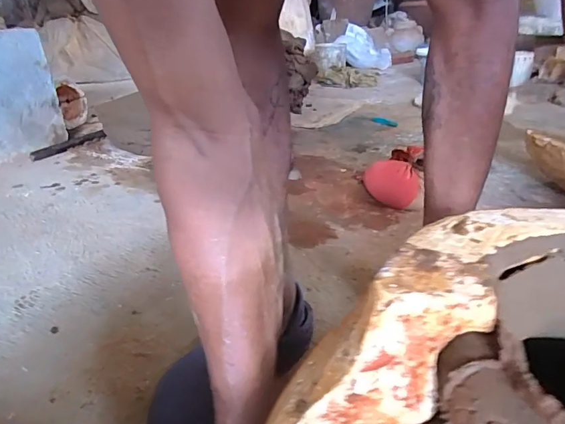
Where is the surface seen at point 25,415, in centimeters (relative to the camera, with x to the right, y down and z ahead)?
(-30.9, 24.4, 47.0)

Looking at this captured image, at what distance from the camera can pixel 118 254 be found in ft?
2.57

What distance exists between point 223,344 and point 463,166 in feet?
1.22

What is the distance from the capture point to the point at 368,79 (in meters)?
2.01

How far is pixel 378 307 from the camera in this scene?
0.16 meters

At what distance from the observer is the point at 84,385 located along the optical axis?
20.07 inches

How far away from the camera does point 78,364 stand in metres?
0.54

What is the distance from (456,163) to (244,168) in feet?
1.08

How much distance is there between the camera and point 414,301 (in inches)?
6.19

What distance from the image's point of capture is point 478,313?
15.8 centimetres

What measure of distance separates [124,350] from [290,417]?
457 millimetres

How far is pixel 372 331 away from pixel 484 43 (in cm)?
41.7

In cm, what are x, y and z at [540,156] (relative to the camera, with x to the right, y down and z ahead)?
(53.5, -12.0, 93.6)

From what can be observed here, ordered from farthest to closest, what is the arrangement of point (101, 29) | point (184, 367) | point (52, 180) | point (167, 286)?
point (101, 29) > point (52, 180) > point (167, 286) > point (184, 367)

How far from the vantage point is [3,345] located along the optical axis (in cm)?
56.5

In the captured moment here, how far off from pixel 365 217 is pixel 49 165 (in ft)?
3.24

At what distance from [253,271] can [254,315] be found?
1.21 inches

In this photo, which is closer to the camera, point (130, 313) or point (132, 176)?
point (130, 313)

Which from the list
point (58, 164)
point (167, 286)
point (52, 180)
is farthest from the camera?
point (58, 164)

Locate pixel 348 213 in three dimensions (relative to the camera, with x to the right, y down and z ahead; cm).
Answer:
(13.9, 0.0, 91.7)

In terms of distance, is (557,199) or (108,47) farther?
(108,47)

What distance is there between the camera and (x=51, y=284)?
0.69 meters

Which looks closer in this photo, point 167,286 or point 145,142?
point 167,286
